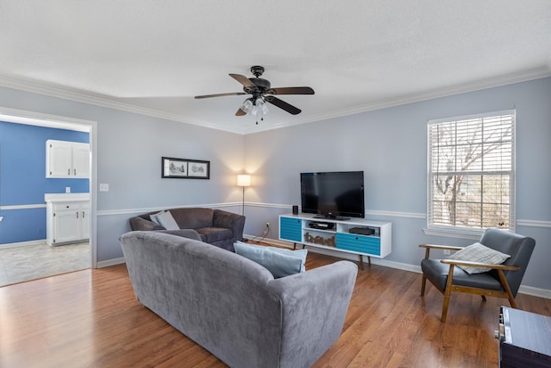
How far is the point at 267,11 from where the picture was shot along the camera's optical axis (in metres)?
1.95

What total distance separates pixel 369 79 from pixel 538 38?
1.44m

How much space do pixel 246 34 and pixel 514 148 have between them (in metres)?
3.27

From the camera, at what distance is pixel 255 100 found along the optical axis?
9.21 feet

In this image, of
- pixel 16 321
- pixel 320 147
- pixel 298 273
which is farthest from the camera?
pixel 320 147

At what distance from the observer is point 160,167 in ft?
15.5

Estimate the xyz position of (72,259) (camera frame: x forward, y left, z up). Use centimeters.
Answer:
(436, 327, -122)

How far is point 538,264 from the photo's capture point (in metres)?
3.07

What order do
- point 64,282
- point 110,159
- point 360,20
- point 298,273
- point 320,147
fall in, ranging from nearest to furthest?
point 298,273 < point 360,20 < point 64,282 < point 110,159 < point 320,147

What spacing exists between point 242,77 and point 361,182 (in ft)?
8.05

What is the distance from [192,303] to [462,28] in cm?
298

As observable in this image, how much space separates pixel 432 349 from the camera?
2085 mm

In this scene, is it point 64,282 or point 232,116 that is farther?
point 232,116

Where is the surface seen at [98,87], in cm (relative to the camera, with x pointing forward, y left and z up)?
(351, 230, 125)

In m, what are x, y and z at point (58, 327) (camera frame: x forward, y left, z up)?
(2.33, 1.87, -1.24)

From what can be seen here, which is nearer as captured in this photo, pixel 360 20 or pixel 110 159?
pixel 360 20

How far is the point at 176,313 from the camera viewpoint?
2.20 m

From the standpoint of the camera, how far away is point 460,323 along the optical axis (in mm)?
2485

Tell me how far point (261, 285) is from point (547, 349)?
1.43 metres

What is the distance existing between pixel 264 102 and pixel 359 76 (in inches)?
45.9

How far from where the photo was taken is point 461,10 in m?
1.96

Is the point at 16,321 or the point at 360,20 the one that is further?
the point at 16,321

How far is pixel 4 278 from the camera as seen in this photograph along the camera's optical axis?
351 cm
